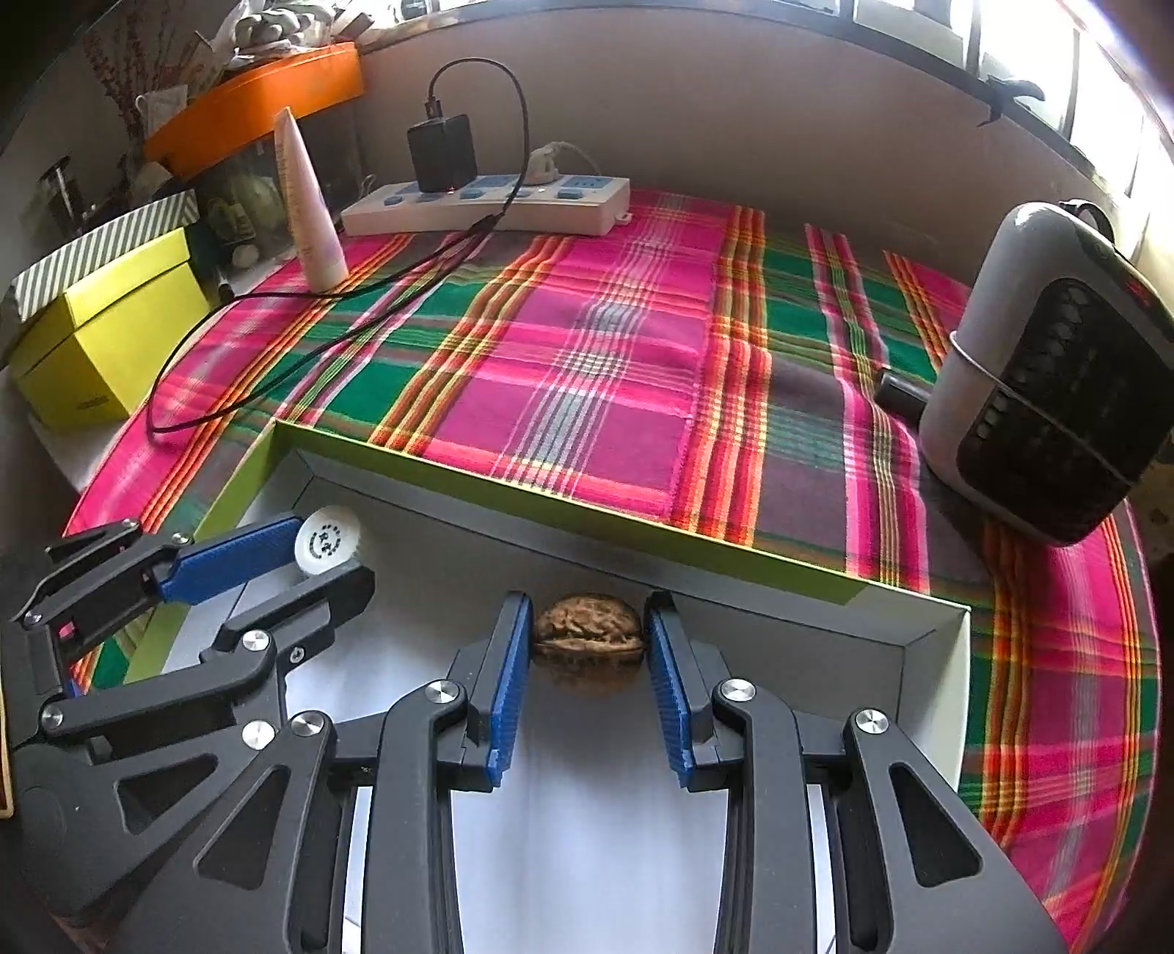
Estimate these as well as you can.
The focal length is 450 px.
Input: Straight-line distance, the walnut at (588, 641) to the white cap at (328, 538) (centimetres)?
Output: ~9.0 cm
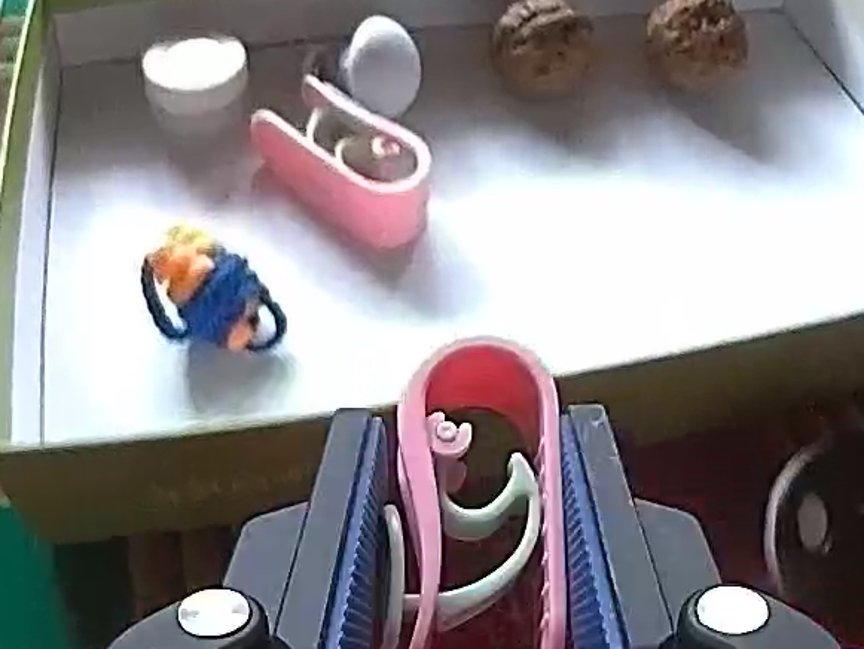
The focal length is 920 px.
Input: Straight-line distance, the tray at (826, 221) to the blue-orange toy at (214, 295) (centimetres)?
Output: ~15.7 cm
